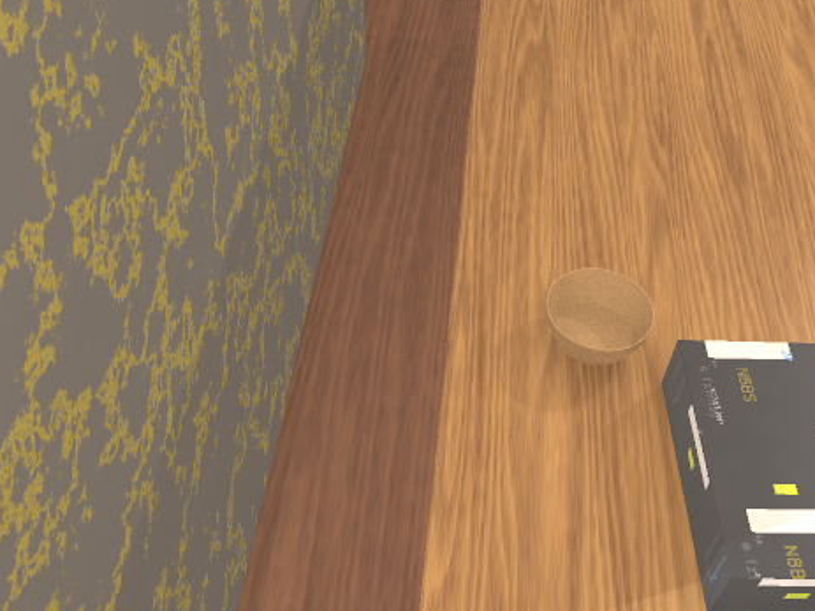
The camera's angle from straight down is 40 deg.
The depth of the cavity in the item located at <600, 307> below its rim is 3 centimetres.
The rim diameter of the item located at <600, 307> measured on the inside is 8 centimetres.
